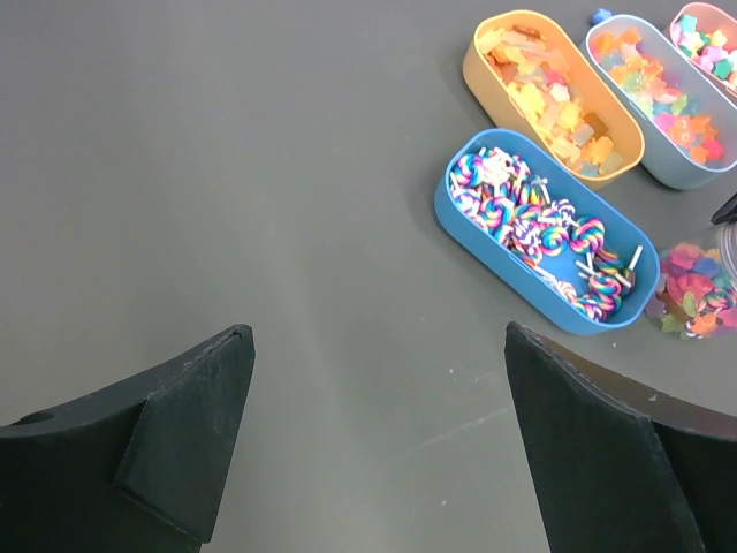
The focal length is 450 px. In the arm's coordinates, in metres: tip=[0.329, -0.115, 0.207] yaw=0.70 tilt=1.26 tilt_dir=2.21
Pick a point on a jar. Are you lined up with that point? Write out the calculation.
Jar: pixel (692, 304)
Spot straight below the gripper: (334, 402)
Offset right in the picture ≈ 0.284 m
Offset up in the picture ≈ 0.078 m
Picture right, in the arm's axes = (cos(yaw), sin(yaw)) = (cos(0.70), sin(0.70)) = (0.765, 0.644)
Picture up, in the arm's axes = (-sin(yaw), cos(yaw)) = (-0.644, 0.765)
Move = offset right × picture right + offset up × picture up = 0.284 × (0.765, 0.644) + 0.078 × (-0.644, 0.765) = (0.167, 0.243) m
Target = tip + move = (0.329, -0.115) + (0.167, 0.243) = (0.496, 0.128) m
Distance to move = √(0.167² + 0.243²) = 0.295 m
Lined up (within 0.02 m)? 0.295 ≥ 0.02, so no
